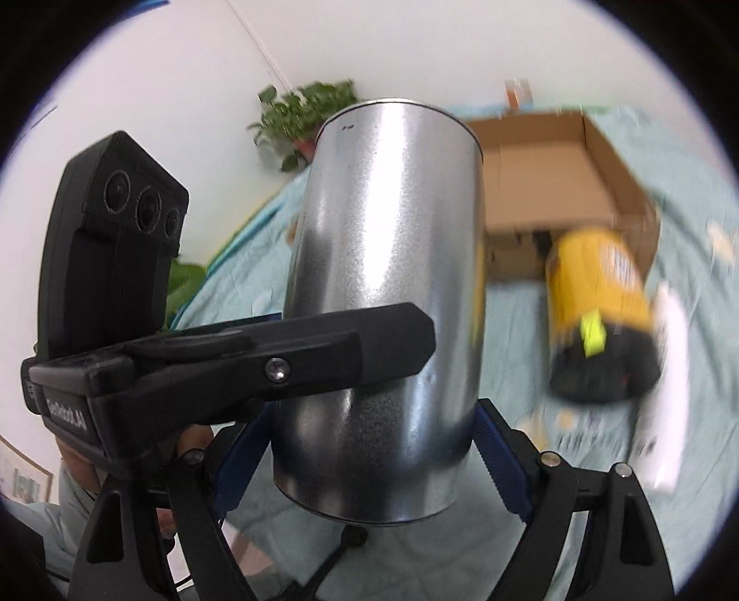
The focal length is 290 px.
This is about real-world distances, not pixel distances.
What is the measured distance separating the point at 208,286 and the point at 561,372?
2.061ft

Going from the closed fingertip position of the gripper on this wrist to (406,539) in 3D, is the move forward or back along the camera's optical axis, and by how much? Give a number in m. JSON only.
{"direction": "forward", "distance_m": 0.026}

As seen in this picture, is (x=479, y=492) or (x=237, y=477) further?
(x=479, y=492)

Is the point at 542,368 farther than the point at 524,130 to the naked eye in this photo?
No

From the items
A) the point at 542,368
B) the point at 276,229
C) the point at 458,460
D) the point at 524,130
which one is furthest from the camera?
the point at 276,229

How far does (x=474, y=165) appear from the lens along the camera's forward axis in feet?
0.316

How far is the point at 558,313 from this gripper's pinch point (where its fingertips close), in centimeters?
13.2

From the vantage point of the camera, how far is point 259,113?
874 mm

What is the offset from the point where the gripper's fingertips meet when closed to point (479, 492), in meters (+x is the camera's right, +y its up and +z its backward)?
(0.071, -0.080, -0.030)

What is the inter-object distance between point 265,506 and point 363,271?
253 millimetres

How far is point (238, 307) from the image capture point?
0.483 meters

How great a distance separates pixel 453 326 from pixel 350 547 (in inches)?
7.52

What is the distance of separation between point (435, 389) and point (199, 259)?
38.04 inches

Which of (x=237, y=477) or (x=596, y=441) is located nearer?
(x=237, y=477)

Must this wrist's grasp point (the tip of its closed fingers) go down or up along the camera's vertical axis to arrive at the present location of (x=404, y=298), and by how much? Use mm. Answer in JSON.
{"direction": "up", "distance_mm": 42}

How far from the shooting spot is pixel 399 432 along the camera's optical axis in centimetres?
7.6

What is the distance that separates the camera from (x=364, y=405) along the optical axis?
75 mm

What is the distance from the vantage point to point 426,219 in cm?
8.4

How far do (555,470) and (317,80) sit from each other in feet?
4.338

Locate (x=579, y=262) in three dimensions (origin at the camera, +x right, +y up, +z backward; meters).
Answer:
(0.142, 0.040, -0.157)

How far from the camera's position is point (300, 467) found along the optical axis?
7.9 cm

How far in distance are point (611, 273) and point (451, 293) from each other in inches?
5.70

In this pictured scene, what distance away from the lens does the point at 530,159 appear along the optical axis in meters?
0.387

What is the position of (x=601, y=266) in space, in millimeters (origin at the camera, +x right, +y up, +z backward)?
(153, 36, -144)

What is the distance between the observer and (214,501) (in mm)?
53

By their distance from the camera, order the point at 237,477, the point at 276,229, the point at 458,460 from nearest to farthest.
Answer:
the point at 237,477
the point at 458,460
the point at 276,229

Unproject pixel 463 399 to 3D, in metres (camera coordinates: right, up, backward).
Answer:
(0.029, -0.025, -0.086)
